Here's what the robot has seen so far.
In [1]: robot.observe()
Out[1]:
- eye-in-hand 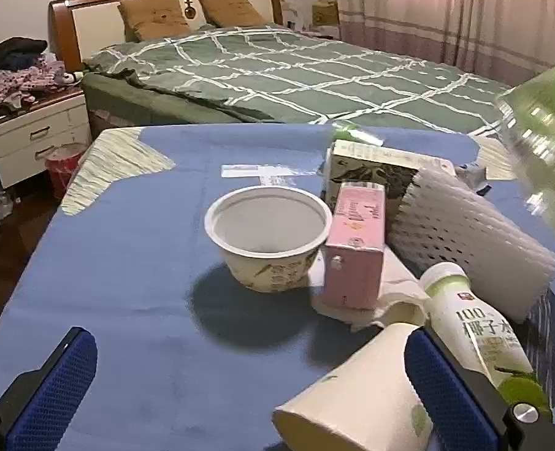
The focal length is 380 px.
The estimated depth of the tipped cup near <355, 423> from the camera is 14.9 cm.
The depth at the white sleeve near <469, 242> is 28.1 cm.
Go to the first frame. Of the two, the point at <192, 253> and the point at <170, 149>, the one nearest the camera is the point at <192, 253>.
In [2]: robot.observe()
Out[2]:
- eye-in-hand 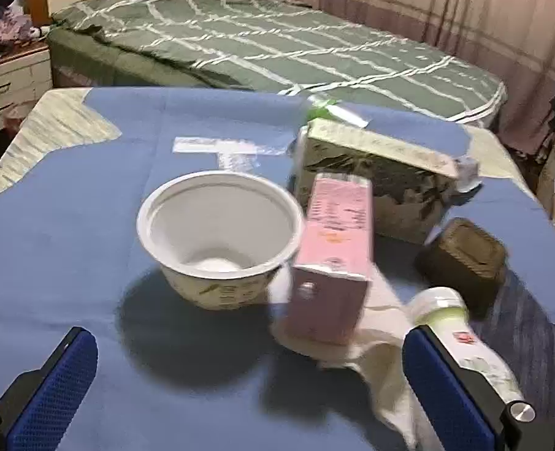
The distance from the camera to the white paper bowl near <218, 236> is 26.0 cm.
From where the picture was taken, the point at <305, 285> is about 17.9 cm away.
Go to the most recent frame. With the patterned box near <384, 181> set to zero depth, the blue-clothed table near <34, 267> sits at -5.2 cm.
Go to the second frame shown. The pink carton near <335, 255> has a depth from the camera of 19.0 cm.
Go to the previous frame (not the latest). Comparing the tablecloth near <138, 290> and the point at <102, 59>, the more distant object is the point at <102, 59>.
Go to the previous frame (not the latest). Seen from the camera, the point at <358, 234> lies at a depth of 25.4 cm.
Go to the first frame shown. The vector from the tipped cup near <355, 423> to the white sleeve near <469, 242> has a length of 19.4 cm.
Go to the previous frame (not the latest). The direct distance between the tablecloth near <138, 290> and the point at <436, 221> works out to 25.2 cm.
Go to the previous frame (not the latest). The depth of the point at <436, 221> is 30.0 cm.
